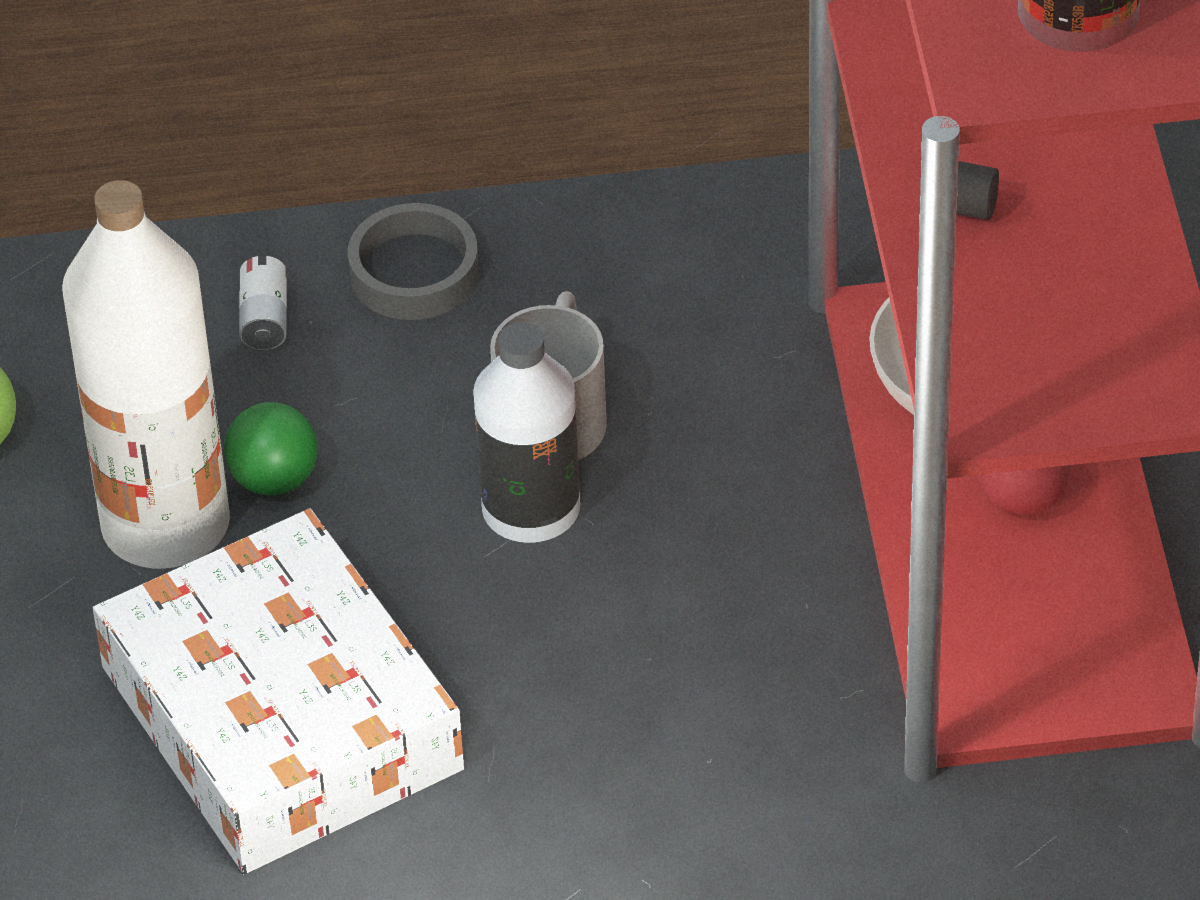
Work out whether the ball seen at (270, 448) or the spot at (1135, 20) is the more distant one.
[A] the ball seen at (270, 448)
[B] the spot at (1135, 20)
A
Work out whether the spot at (933, 268) or the spot at (1037, 535) is the more distant one.
[A] the spot at (933, 268)
[B] the spot at (1037, 535)
B
I'm wondering how far the spot at (1037, 535) is from the ball seen at (270, 448).
[A] 1.1 metres
[B] 2.2 metres
[C] 0.5 metres
[D] 4.4 metres
C
Tell me the distance from the camera to the bottle seen at (527, 439).
[A] 6.2 metres
[B] 3.2 metres
B
How far are the spot at (434, 303) and the box seen at (278, 690) from each other?
[A] 0.4 metres
[B] 0.6 metres
[C] 0.3 metres
A
What's the range from the camera to the box seen at (278, 690)?
[A] 6.8 metres
[B] 1.4 metres
[C] 3.1 metres
[D] 14.7 metres
C
Where along the depth axis is the spot at (434, 303), counting from the camera?
[A] 1.7 metres
[B] 3.4 metres
[C] 6.9 metres
[D] 0.8 metres
B
